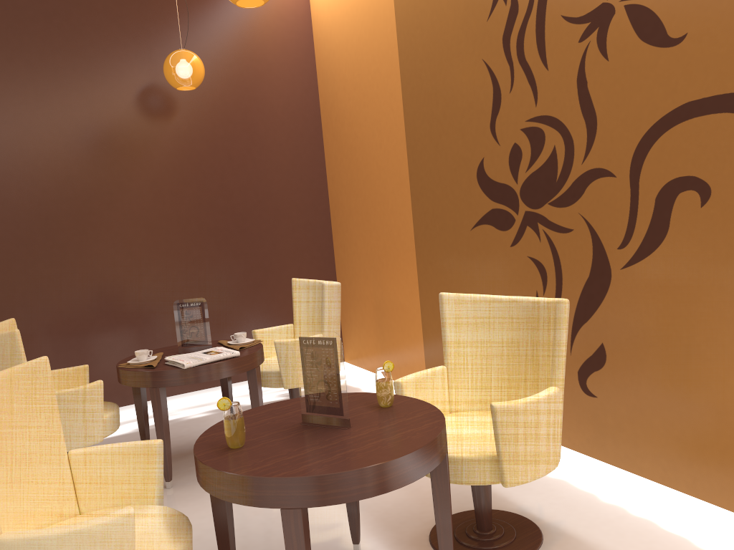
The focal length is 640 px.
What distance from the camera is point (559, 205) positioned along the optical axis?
3197 millimetres

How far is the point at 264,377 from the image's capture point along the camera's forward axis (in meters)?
4.24

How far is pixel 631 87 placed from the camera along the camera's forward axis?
2722 millimetres

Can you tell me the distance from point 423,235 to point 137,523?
282cm

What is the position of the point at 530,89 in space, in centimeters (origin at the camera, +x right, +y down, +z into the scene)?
(84, -96, 329)

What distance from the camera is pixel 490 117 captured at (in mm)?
3608

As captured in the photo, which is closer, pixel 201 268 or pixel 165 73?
pixel 165 73

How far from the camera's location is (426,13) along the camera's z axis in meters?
4.07

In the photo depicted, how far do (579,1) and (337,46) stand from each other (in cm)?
278

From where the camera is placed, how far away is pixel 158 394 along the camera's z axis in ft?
11.5

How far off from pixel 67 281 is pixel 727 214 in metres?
4.41

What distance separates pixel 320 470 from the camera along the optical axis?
1831mm

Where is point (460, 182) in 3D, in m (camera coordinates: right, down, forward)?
(0.58, -0.57, 3.95)

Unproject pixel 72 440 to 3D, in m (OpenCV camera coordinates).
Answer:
(-1.52, 0.85, 3.27)

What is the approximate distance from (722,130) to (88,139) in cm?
434

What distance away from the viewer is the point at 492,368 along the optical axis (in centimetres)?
294

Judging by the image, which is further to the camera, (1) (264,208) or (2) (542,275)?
(1) (264,208)

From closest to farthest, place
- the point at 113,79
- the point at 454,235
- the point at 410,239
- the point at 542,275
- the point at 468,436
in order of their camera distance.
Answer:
the point at 468,436
the point at 542,275
the point at 454,235
the point at 410,239
the point at 113,79

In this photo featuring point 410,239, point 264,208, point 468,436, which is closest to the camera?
point 468,436

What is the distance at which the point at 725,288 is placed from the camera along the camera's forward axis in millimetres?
2445

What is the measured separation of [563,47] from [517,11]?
41 centimetres

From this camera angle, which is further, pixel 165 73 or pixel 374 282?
pixel 374 282

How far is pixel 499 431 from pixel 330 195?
384 cm
